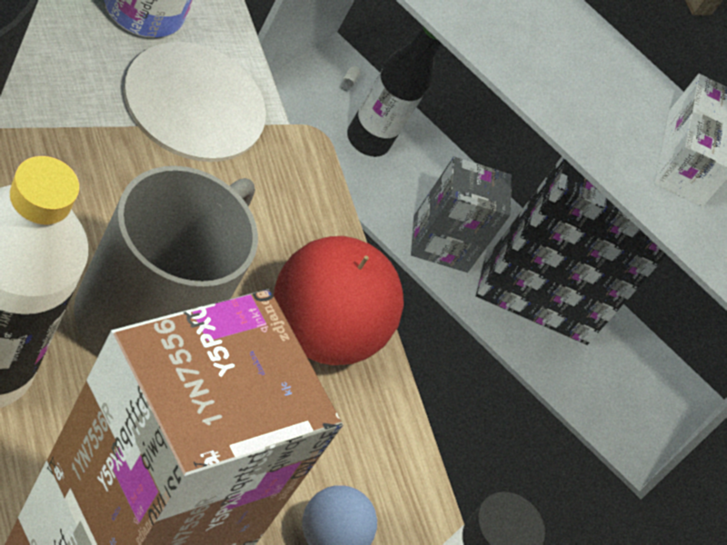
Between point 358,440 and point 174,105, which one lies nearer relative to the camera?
point 358,440

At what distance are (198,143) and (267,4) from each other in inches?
54.03

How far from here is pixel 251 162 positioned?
1.141 meters

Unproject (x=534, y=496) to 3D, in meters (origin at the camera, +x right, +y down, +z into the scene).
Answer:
(0.199, 0.260, 2.188)

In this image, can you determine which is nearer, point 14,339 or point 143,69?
point 14,339

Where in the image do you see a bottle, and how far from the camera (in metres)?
[35, 266], 0.890 metres

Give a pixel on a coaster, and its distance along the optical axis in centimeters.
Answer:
[194, 102], 114.6 centimeters

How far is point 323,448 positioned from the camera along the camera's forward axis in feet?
2.670

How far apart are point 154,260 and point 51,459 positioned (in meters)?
0.220

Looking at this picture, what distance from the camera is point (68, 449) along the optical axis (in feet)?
2.778

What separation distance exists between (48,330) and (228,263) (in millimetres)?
124

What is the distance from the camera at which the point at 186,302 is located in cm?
97.0

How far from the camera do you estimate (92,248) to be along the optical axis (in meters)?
1.063

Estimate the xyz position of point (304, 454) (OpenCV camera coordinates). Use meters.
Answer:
(-0.025, 0.078, 0.809)

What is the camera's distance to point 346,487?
0.995 m

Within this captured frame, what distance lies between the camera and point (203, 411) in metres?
0.777

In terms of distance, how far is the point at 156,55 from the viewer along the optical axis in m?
1.155

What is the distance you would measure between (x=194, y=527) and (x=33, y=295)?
5.92 inches

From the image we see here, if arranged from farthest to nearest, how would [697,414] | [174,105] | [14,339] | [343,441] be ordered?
[697,414] > [174,105] > [343,441] > [14,339]
